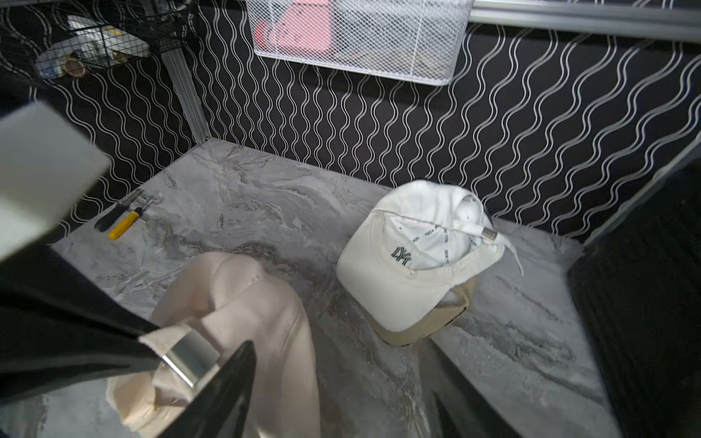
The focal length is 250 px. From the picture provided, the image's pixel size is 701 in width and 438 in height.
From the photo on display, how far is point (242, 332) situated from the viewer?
147 millimetres

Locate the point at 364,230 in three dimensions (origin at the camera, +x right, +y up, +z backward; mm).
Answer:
(43, -27, -424)

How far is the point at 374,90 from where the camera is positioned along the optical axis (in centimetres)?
59.8

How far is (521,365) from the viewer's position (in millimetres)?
410

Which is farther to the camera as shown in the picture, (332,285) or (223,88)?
(223,88)

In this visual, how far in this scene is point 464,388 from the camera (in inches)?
2.69

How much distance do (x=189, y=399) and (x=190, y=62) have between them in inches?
34.99

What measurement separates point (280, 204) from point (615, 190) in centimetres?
75.8

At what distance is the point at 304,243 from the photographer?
0.564 metres

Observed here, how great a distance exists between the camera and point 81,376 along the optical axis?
0.365 feet

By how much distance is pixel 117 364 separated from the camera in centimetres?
11.3

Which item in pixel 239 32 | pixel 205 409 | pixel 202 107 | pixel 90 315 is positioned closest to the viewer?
pixel 205 409

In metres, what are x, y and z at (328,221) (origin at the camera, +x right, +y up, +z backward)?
(-0.028, -0.016, -0.612)

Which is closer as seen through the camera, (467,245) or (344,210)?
(467,245)

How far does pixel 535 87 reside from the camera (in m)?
0.482

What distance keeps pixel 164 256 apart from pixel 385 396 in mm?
500

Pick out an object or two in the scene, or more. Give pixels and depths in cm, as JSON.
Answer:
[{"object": "buckle", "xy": [190, 360], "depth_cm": 11.9}]

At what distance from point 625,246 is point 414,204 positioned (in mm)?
294
